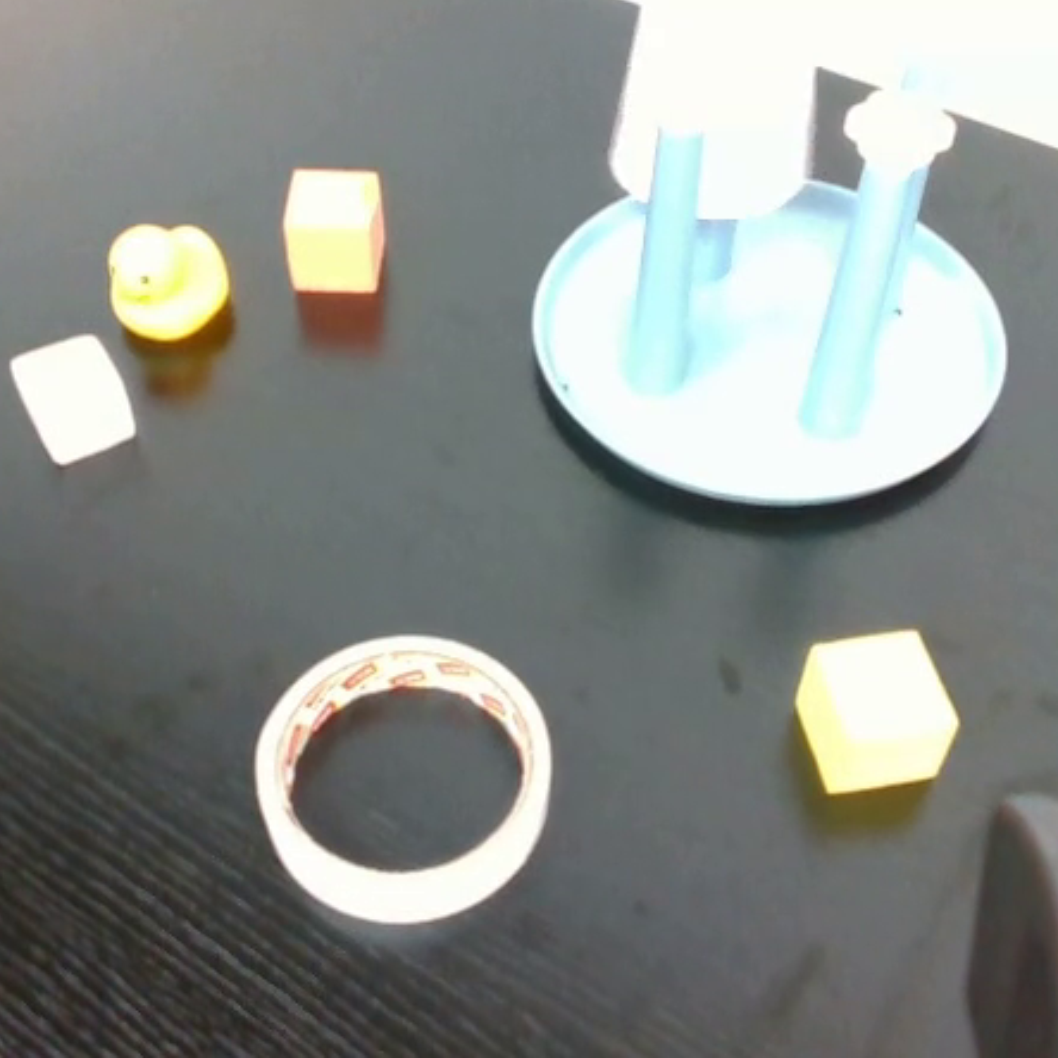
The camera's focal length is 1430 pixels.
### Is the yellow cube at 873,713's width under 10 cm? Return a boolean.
true

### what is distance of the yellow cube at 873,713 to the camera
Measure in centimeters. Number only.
43.6

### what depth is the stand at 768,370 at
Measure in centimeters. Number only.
57.3

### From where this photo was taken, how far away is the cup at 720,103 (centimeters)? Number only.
51.3

